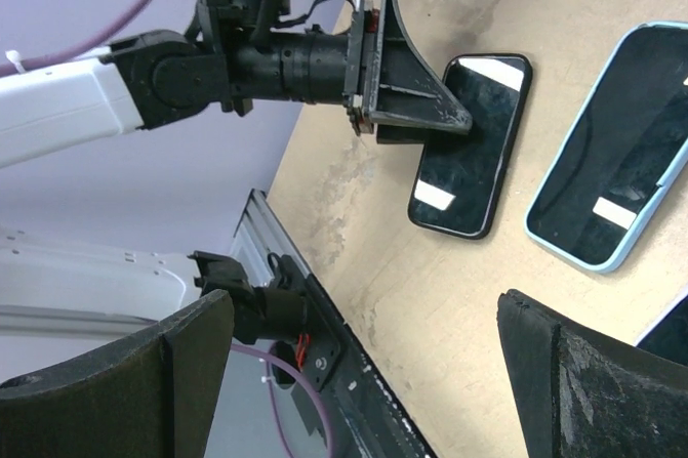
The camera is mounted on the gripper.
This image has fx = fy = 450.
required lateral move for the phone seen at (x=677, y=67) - right
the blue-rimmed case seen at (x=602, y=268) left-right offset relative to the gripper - right by 14.4 cm
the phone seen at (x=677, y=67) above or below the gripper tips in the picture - above
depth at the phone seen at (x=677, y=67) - 25.7 cm
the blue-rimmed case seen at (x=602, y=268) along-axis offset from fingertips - 8.0 cm
